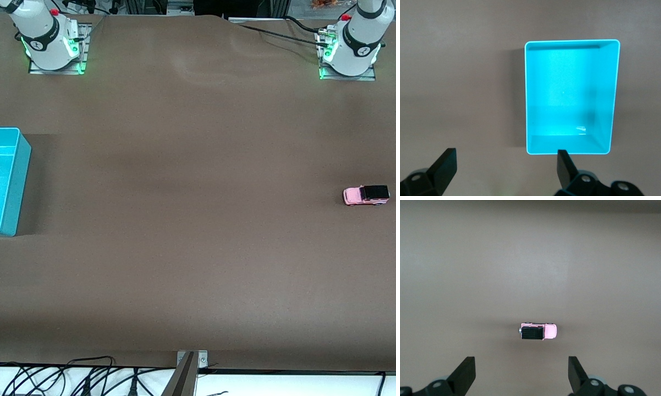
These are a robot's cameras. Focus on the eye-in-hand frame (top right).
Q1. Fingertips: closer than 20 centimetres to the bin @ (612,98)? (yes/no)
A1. No.

